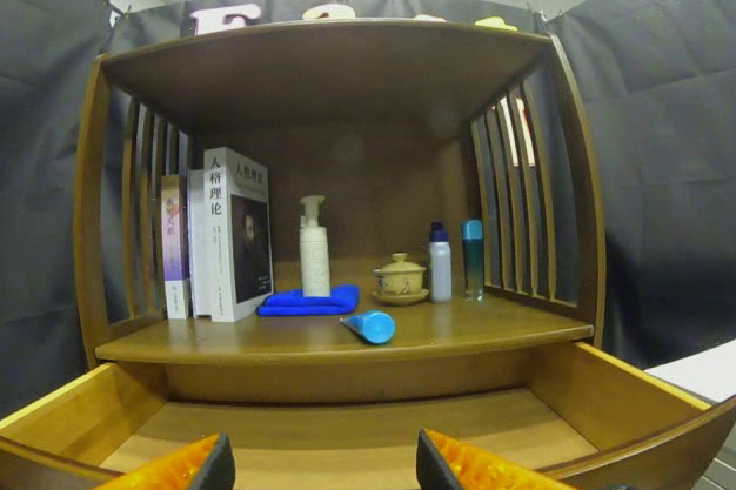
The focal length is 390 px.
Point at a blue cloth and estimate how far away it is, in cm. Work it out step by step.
Pixel: (290, 303)
Endpoints: (263, 302), (358, 299)
Size in the image = √((358 - 263)² + (302 - 299)²) = 95 px
Physical size ≈ 13.8 cm
Depth = focal length · physical size / size in the image = 390 · 13.8 / 95 = 56.7 cm
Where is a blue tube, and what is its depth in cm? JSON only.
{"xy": [369, 323], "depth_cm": 36.0}
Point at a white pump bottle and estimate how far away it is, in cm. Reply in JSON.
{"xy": [312, 233], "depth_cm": 58.7}
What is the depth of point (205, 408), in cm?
45.6
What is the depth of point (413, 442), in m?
0.35
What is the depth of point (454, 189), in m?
0.68
